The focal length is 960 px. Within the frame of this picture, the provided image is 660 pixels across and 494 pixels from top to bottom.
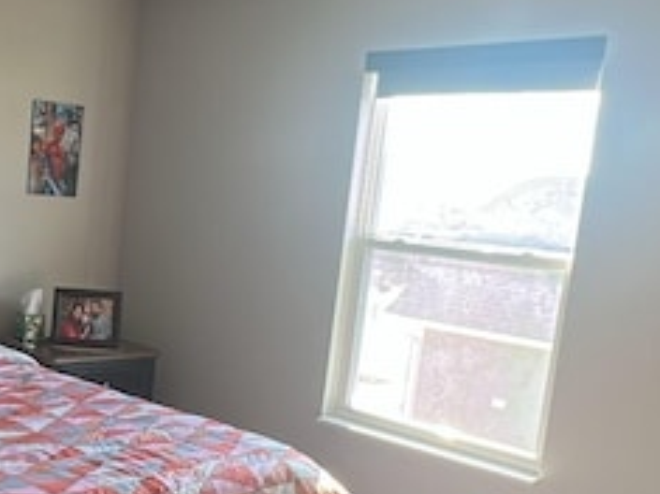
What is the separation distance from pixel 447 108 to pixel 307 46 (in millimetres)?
681

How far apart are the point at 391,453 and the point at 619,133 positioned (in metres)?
1.42

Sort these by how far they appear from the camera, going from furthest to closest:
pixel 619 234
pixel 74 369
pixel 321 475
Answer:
pixel 74 369 > pixel 619 234 > pixel 321 475

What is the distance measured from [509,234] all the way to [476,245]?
5.4 inches

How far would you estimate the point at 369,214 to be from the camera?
408cm

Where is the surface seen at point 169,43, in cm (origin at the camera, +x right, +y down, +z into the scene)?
(-79, -99, 471)

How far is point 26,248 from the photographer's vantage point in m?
4.45

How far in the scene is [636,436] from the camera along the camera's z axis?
335cm

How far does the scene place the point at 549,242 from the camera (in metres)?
3.63

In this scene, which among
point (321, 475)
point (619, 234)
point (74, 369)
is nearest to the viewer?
point (321, 475)

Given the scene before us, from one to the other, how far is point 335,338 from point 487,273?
0.67 m

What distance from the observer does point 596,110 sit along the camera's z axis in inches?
137

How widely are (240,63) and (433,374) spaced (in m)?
1.64

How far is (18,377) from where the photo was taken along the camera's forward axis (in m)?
3.30

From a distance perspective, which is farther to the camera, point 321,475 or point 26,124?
point 26,124

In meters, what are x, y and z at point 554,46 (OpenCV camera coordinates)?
(0.71, -0.66, 3.54)

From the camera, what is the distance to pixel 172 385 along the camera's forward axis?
463cm

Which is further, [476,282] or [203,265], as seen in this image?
[203,265]

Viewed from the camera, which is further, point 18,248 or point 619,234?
point 18,248

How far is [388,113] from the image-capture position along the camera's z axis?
13.4 ft

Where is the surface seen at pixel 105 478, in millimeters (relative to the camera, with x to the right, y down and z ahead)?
(-546, 570, 2271)

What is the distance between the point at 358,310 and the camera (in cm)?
409

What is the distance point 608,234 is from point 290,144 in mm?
1389
